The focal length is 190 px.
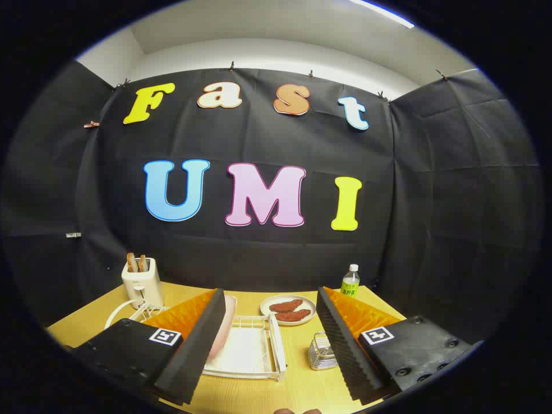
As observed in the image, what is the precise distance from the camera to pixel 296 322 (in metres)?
0.481

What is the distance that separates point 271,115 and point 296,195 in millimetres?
475

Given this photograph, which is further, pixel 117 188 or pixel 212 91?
pixel 212 91

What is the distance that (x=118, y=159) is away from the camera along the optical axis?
67.6 centimetres

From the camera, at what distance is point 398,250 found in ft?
2.932

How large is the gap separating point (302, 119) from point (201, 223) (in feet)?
2.472

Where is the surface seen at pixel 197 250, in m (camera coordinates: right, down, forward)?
(-0.347, 0.220, 0.760)

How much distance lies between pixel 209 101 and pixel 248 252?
875mm

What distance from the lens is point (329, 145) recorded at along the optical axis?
0.886 metres

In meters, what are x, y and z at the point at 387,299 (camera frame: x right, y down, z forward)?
(0.685, 0.633, 0.862)

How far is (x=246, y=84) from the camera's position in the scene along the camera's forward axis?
80.8 cm

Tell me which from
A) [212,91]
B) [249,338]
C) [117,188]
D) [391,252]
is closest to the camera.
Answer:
[249,338]

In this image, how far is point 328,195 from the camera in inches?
34.58

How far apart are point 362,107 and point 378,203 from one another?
69.8cm

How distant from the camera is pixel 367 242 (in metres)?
0.923

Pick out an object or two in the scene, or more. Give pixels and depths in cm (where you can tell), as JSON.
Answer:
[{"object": "pink plate", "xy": [224, 328]}, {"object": "white dish rack", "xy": [249, 351], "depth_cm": 34.5}, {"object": "white toaster", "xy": [142, 282], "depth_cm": 44.2}, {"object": "green-labelled bottle", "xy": [350, 282], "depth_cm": 55.1}, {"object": "wooden table", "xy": [298, 384]}, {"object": "small wire basket", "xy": [322, 353]}]

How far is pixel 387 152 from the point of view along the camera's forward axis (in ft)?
3.153

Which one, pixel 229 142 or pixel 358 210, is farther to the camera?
pixel 358 210
